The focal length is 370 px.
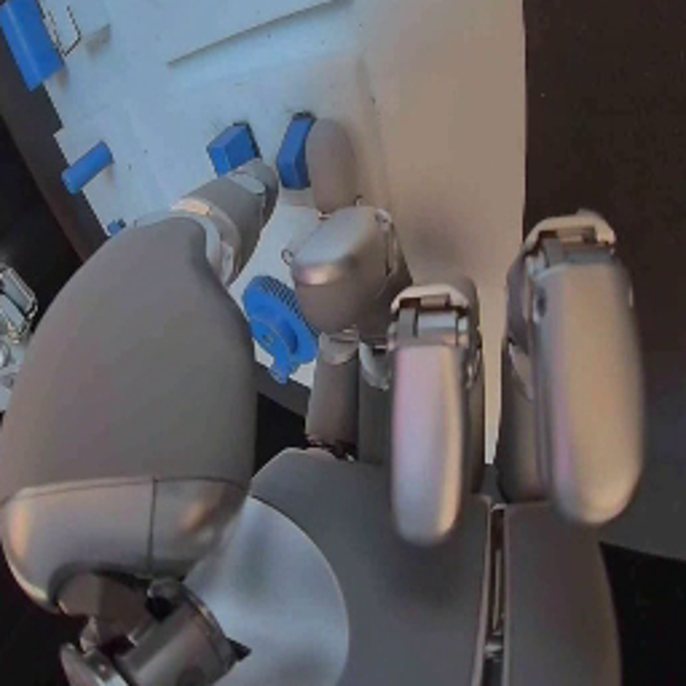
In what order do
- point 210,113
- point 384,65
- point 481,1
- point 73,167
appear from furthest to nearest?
point 73,167 > point 210,113 > point 384,65 > point 481,1

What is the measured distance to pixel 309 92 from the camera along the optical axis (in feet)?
0.381

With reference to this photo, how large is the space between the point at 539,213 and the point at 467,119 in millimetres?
38

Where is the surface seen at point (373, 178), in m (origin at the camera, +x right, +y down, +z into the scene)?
(0.012, -0.050, 0.133)

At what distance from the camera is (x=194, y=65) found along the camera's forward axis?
140 millimetres

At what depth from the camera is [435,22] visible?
8.8 centimetres

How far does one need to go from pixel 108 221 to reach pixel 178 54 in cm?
22.8

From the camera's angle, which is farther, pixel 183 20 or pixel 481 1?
pixel 183 20

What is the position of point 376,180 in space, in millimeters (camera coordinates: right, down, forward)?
(14, -49, 134)

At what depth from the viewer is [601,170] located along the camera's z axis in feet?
0.318

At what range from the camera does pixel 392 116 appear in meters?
0.115

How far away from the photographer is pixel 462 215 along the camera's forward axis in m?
0.129

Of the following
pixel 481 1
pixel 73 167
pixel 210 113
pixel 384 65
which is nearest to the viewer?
pixel 481 1

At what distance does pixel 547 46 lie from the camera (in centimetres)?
8.1

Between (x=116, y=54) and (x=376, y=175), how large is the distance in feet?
0.560

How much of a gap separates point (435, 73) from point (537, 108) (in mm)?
33

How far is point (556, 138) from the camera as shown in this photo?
0.097 metres

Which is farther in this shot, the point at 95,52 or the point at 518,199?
the point at 95,52

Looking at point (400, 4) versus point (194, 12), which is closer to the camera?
point (400, 4)

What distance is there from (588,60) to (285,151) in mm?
102

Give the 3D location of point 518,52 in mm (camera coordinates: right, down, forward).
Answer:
(53, -64, 84)

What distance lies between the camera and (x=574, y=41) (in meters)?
0.076
